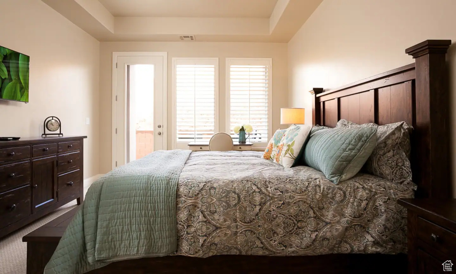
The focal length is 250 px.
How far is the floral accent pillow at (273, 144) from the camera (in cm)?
265.6
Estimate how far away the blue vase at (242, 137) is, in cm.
450.4
